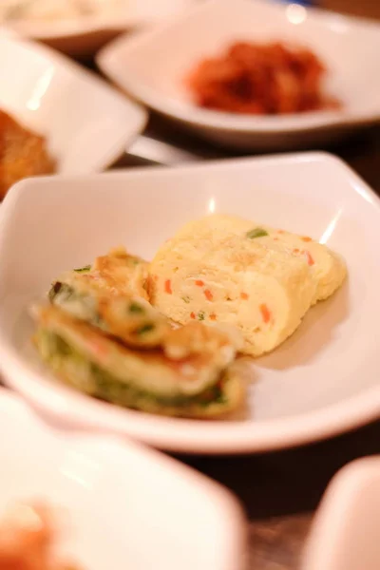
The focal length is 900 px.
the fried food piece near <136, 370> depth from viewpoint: 8.9 inches
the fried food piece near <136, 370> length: 2.1 inches
